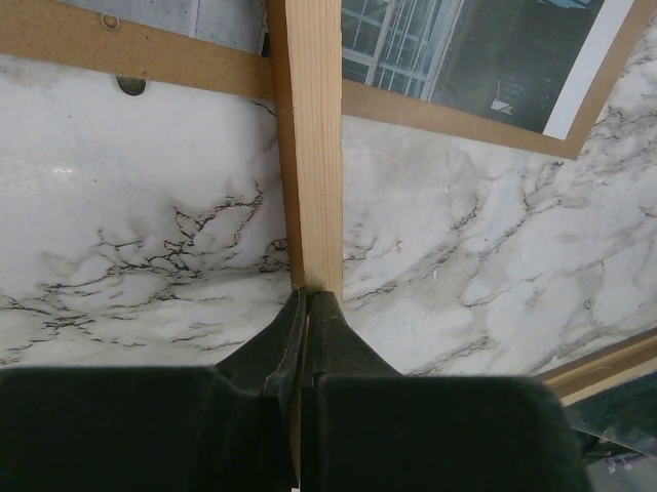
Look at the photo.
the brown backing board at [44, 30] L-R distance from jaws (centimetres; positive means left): 6.4
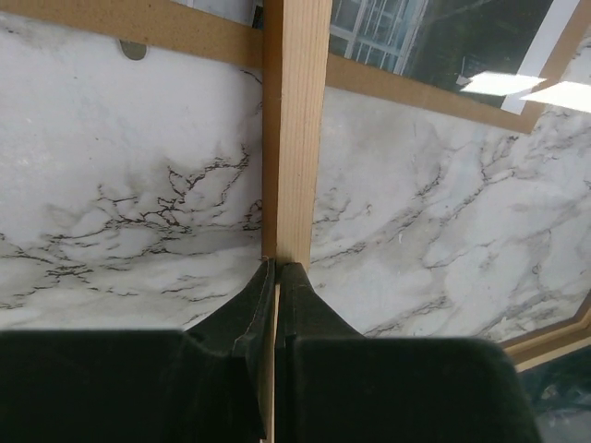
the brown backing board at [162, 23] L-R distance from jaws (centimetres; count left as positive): 3.5
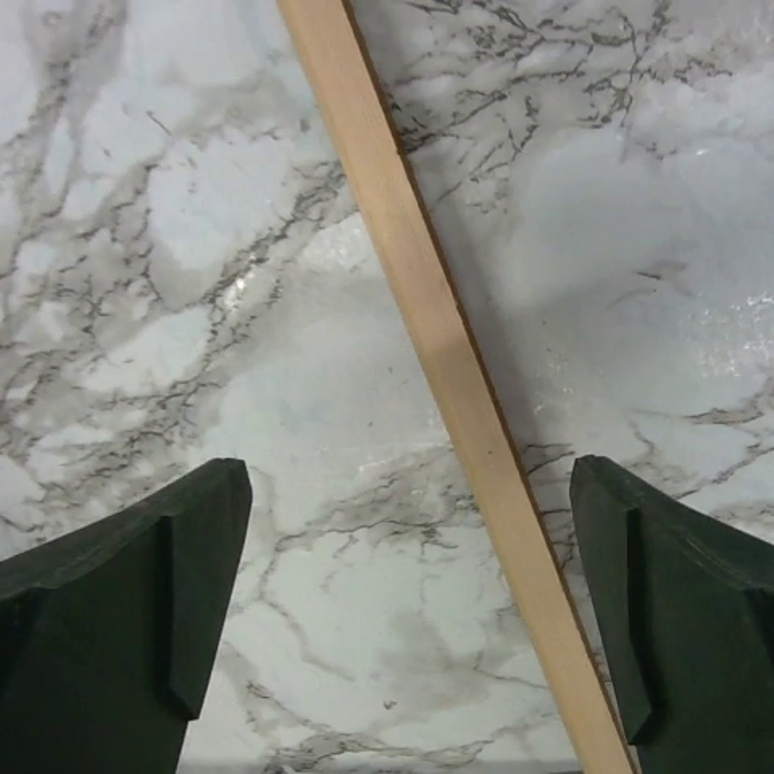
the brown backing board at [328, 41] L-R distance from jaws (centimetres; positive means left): 2.5
